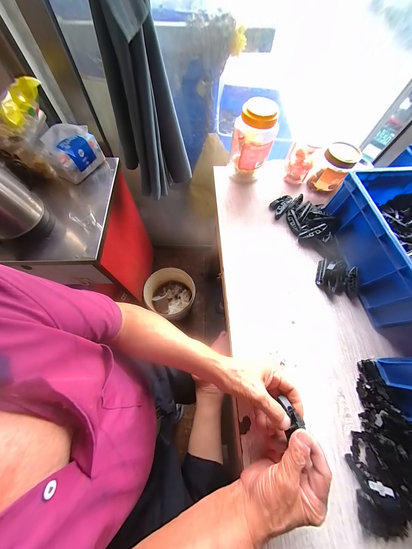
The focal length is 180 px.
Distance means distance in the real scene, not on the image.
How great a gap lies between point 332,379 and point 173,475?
0.408m

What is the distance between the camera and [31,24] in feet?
1.395

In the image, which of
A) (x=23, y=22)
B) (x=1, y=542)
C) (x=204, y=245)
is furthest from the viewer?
(x=204, y=245)

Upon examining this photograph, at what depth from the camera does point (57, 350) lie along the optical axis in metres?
0.211

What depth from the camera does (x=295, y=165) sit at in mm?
511

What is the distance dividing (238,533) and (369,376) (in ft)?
1.066

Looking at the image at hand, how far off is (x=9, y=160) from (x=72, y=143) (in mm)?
190

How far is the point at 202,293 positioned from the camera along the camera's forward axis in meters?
1.194

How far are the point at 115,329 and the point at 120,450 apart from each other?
0.567 feet

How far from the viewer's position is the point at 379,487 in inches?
10.47

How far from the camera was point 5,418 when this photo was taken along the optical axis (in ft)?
0.501

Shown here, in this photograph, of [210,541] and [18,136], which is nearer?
[210,541]

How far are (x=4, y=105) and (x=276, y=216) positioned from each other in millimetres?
732

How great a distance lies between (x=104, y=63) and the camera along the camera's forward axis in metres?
0.400

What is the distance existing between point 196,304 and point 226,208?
773 mm

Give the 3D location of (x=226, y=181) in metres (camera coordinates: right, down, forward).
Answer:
(0.063, -0.281, 0.546)

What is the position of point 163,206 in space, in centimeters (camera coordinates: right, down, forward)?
(-28.5, -45.1, 119.4)

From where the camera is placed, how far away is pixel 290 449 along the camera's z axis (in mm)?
233

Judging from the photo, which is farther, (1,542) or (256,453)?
(256,453)

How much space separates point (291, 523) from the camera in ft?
0.684

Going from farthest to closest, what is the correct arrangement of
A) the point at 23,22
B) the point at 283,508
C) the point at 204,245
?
the point at 204,245 → the point at 23,22 → the point at 283,508

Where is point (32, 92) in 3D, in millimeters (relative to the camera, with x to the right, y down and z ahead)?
(-480, -502, 498)

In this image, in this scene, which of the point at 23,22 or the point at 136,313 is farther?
the point at 23,22
